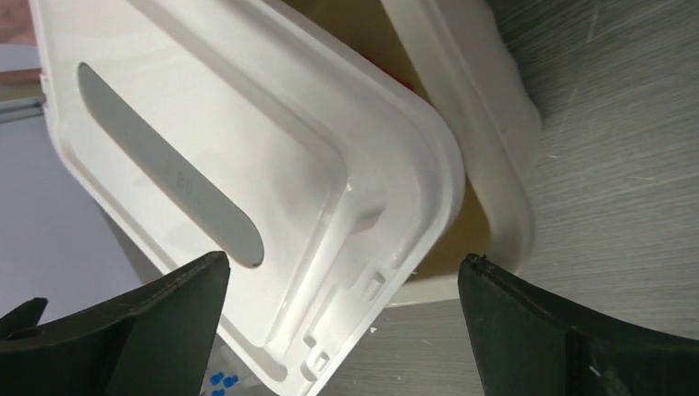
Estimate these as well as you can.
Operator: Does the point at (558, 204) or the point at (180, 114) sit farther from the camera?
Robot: point at (558, 204)
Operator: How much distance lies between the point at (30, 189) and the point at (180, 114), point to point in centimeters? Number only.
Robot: 80.9
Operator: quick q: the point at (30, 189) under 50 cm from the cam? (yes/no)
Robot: No
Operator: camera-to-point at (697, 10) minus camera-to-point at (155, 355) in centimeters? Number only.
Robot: 10.0
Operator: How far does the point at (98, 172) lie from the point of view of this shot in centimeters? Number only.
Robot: 28.8
